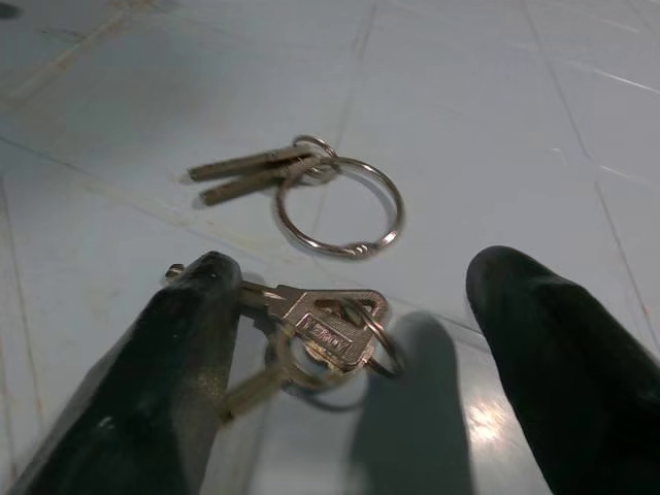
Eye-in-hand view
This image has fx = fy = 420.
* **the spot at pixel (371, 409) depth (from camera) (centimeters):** 10
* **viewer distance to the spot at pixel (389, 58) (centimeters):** 21
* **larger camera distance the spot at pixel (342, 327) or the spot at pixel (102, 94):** spot at pixel (102, 94)
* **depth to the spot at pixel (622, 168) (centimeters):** 19
